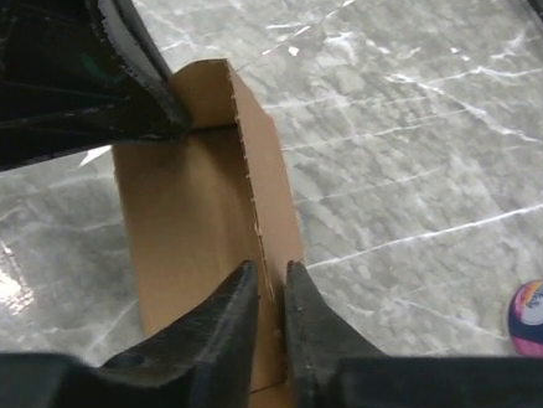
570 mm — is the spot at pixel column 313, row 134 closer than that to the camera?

yes

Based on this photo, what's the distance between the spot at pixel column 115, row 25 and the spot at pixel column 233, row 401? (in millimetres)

about 93 mm

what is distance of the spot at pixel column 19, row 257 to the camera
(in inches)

about 10.6 in

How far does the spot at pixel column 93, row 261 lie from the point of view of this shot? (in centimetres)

about 27.8 cm

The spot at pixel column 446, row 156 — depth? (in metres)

about 0.337 m

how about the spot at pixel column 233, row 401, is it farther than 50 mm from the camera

yes

